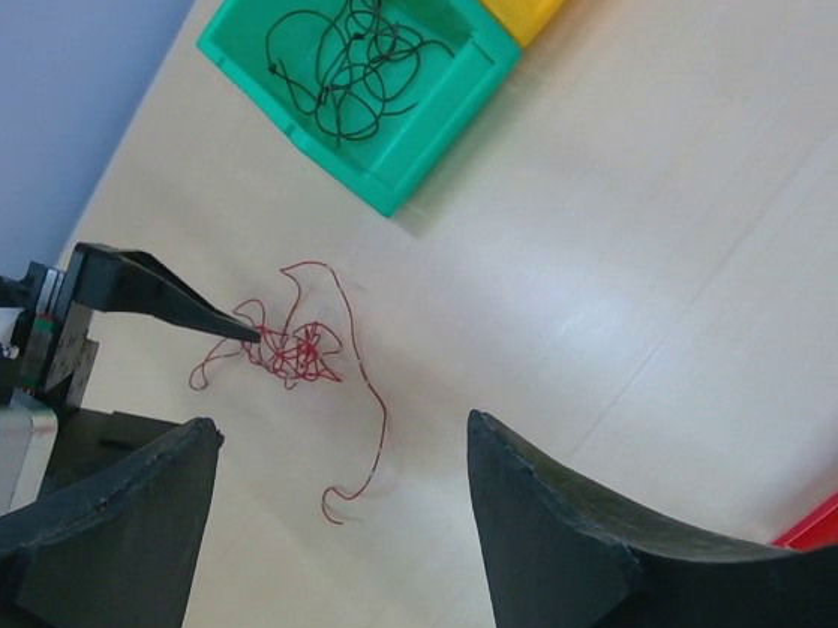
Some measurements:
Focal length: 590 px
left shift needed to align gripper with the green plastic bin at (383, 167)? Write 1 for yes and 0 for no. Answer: 0
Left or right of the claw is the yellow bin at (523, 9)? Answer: For the yellow bin at (523, 9), it's right.
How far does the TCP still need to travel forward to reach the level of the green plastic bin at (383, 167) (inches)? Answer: 8.8in.
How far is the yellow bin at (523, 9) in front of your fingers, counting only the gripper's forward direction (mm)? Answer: The yellow bin at (523, 9) is 260mm ahead.
